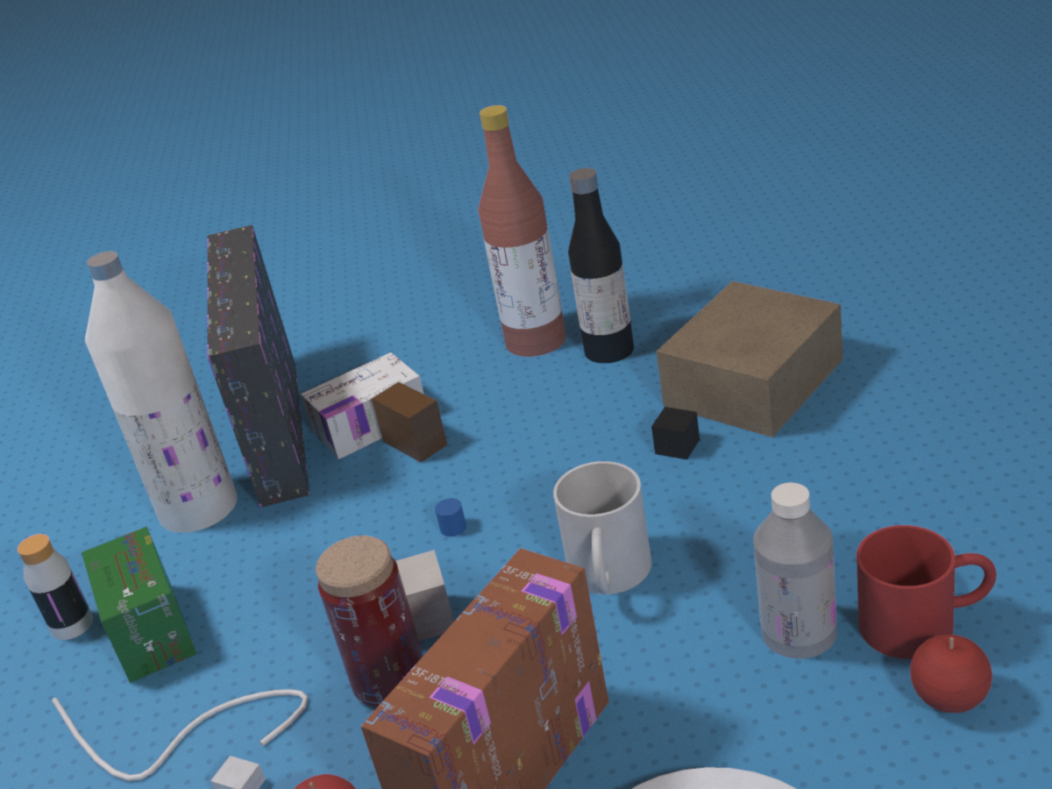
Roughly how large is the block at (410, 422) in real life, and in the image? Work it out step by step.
True size ≈ 9.4 cm
Opposite edges: (399, 382), (421, 462)
Apparent size = √((421 - 399)² + (462 - 382)²) = 83 px
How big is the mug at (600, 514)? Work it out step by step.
True size ≈ 12.3 cm
Opposite edges: (592, 462), (614, 592)
Apparent size = √((614 - 592)² + (592 - 462)²) = 132 px
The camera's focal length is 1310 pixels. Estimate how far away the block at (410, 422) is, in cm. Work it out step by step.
Depth = focal length × true size / apparent size = 1310 × 9.4 / 83 = 148.4 cm
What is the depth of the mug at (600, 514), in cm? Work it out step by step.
Depth = focal length × true size / apparent size = 1310 × 12.3 / 132 = 122.1 cm
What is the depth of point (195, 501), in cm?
138.9
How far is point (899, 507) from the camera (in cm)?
125.7
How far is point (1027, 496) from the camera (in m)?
1.240
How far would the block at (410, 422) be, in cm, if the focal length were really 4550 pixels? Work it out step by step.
Depth = focal length × true size / apparent size = 4550 × 9.4 / 83 = 515.3 cm
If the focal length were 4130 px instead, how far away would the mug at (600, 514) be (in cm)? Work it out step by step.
Depth = focal length × true size / apparent size = 4130 × 12.3 / 132 = 384.8 cm
